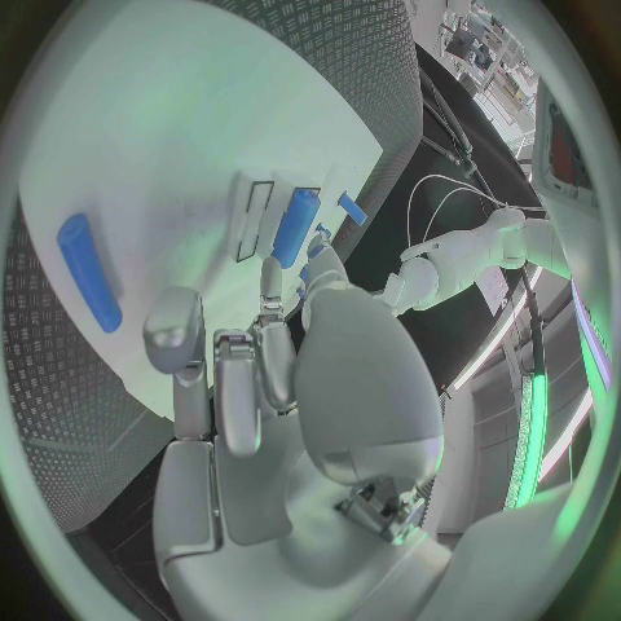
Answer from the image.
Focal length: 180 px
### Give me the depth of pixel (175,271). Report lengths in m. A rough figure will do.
0.10m

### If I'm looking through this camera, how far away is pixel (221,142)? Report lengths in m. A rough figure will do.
0.07m

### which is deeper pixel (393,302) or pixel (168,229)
pixel (393,302)

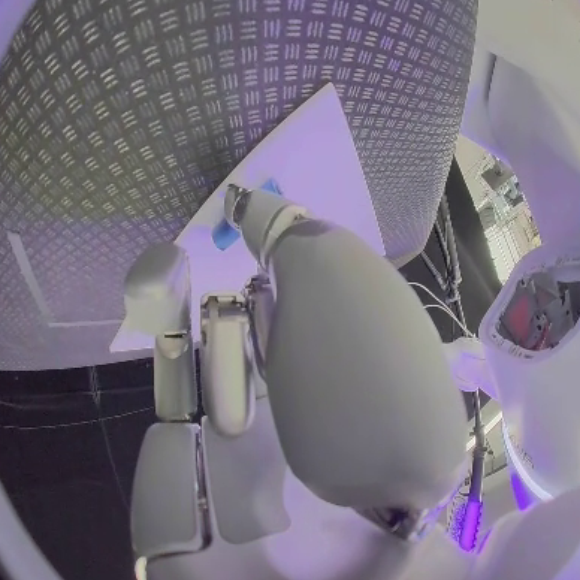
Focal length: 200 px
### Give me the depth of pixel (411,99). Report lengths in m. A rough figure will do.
0.09m

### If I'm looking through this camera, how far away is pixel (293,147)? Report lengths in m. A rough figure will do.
0.11m

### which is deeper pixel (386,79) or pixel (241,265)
pixel (241,265)

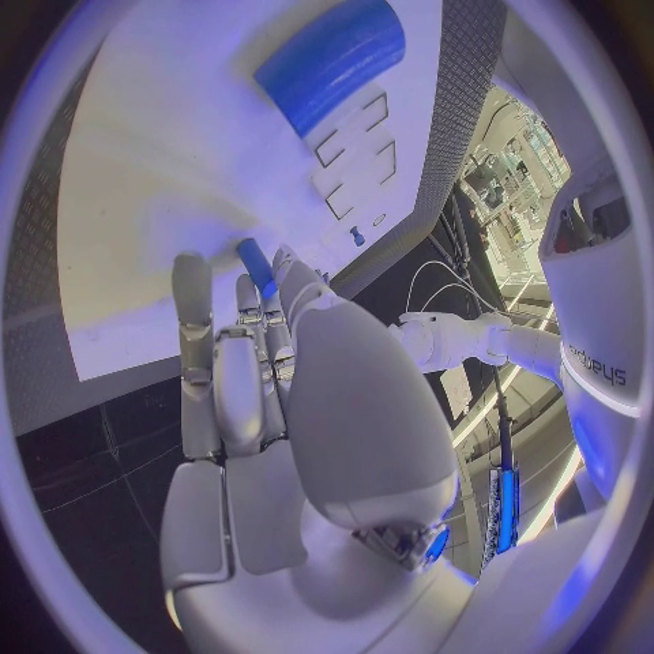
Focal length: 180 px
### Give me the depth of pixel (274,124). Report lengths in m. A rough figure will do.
0.08m

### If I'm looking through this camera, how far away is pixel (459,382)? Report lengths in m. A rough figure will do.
1.00m

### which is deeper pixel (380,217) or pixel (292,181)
pixel (380,217)

